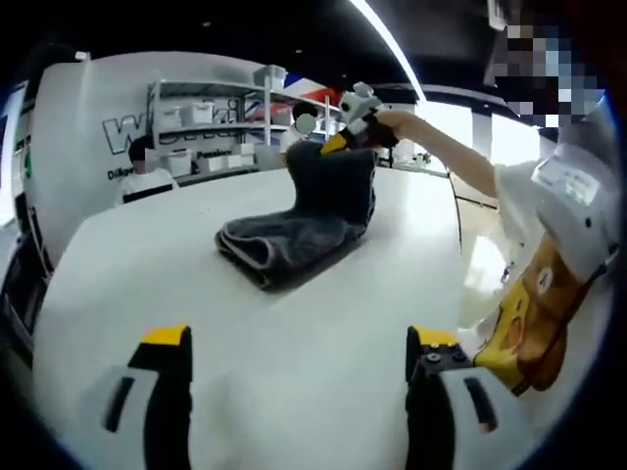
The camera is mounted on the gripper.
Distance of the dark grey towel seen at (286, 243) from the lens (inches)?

10.0 inches

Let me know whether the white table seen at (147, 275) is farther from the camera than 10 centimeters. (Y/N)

Y

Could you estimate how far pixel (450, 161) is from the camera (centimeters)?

33.0 centimeters

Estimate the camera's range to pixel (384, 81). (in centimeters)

398.8 centimeters

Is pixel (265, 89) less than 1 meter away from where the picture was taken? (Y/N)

N

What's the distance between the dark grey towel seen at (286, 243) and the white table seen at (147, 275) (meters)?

0.220 meters

